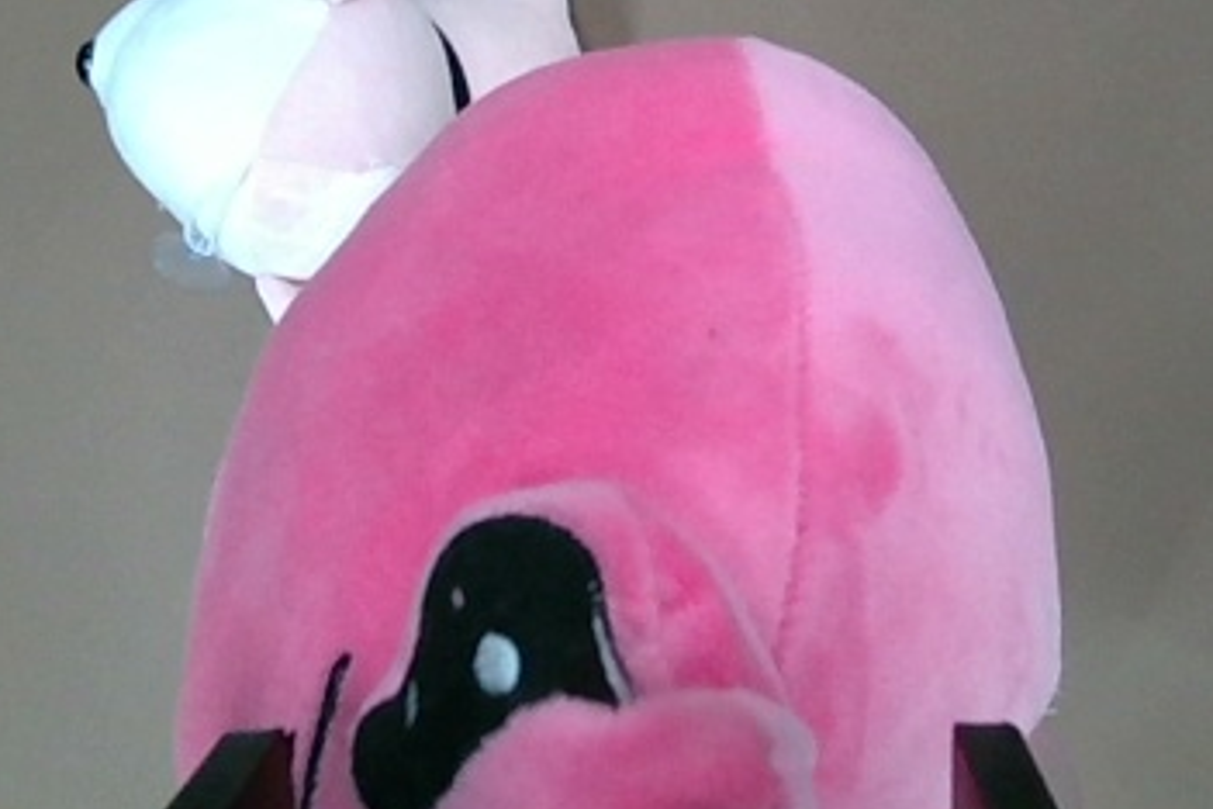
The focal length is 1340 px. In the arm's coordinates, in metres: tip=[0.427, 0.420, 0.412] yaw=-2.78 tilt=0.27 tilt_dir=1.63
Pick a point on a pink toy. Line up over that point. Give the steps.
Pink toy: pixel (627, 551)
Spot straight below the gripper: (621, 765)
Gap right in the picture ≈ 0.005 m
Gap up in the picture ≈ 0.041 m
Picture right, in the arm's axes = (cos(yaw), sin(yaw)) = (cos(-2.78), sin(-2.78)) = (-0.935, -0.354)
Picture up, in the arm's axes = (-sin(yaw), cos(yaw)) = (0.354, -0.935)
Move = gap right × picture right + gap up × picture up = 0.005 × (-0.935, -0.354) + 0.041 × (0.354, -0.935) = (0.010, -0.040) m
New position = tip + move = (0.427, 0.420) + (0.010, -0.040) = (0.437, 0.380) m
Distance to move = √(0.010² + (-0.040)²) = 0.041 m
Lined up before moving (within 0.02 m)? 0.041 ≥ 0.02, so no
